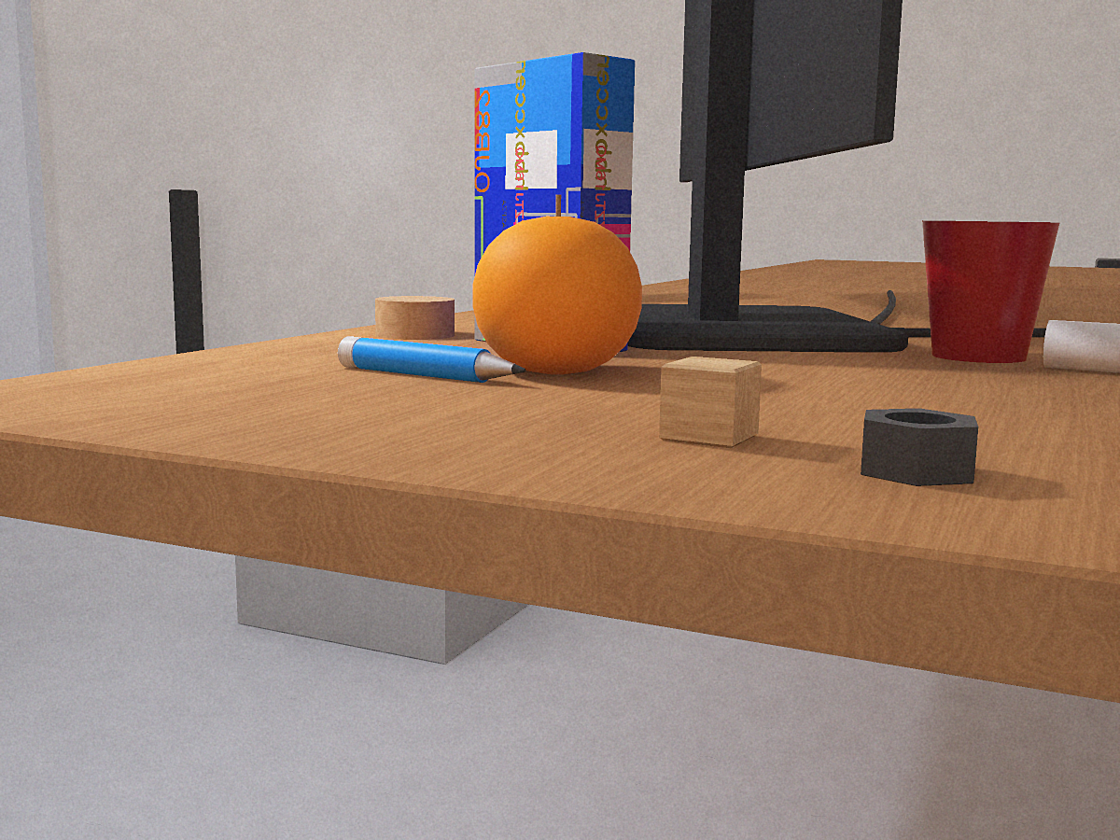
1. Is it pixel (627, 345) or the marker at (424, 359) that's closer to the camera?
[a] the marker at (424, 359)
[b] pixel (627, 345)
[a]
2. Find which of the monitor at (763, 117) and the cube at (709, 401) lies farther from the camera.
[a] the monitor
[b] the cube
[a]
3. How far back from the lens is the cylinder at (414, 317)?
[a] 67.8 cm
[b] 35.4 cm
[a]
